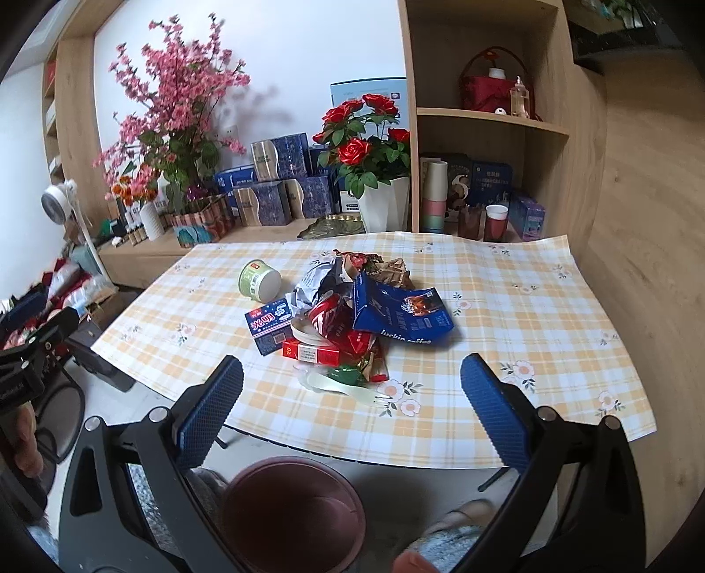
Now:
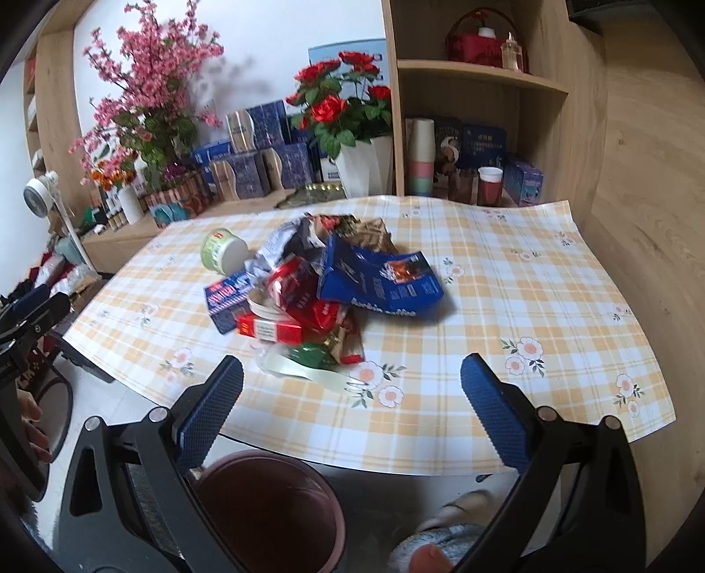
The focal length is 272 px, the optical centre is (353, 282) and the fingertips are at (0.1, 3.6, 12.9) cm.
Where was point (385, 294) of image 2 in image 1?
[406, 326]
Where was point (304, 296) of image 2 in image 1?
[340, 326]
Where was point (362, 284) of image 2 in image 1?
[388, 317]
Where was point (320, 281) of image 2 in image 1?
[355, 314]
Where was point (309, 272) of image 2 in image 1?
[343, 306]
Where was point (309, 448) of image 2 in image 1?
[346, 449]
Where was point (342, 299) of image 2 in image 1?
[372, 329]
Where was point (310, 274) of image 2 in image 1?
[344, 307]
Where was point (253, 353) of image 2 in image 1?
[295, 372]
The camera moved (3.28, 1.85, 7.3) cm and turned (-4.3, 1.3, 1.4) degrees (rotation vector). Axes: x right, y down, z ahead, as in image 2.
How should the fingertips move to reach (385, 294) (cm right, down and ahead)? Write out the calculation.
In image 1: (406, 326)
Lens distortion: too large to triangulate
Estimated depth ≈ 32.8 cm
Right of the camera = (x − centre x) × depth / focal length = (385 − 353) × 32.8 / 272 = 3.9 cm
Down from the camera = (y − centre y) × depth / focal length = (294 − 282) × 32.8 / 272 = 1.4 cm
Offset = (right, down, depth) − fingertips = (3.9, 1.4, 32.8) − (0.1, 3.6, 12.9) = (3.8, -2.2, 19.9) cm
Would the fingertips close on that exact spot? no
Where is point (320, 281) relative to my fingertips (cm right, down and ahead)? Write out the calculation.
In image 1: (355, 314)
Lens distortion: small
Without the rotation = (355, 314) rotated by (4.3, -1.3, -1.4) degrees = (349, 293)
Parallax in x = 349 − 320 = 29 px
Pixels from centre = 349 − 353 = -4 px
Depth = (focal length × move right − pixels from centre × move ahead) / parallax = (272 × 3.28 − (-4) × 7.3) / 29 = (892.16 − (-29.2)) / 29 = 921.36 / 29 = 31.8 cm
Right of the camera = (x − centre x) × depth / focal length = (320 − 353) × 31.8 / 272 = -3.9 cm
Down from the camera = (y − centre y) × depth / focal length = (281 − 282) × 31.8 / 272 = -0.1 cm
Offset = (right, down, depth) − fingertips = (-3.9, -0.1, 31.8) − (0.1, 3.6, 12.9) = (-4.0, -3.7, 18.9) cm
Would the fingertips close on that exact spot? no
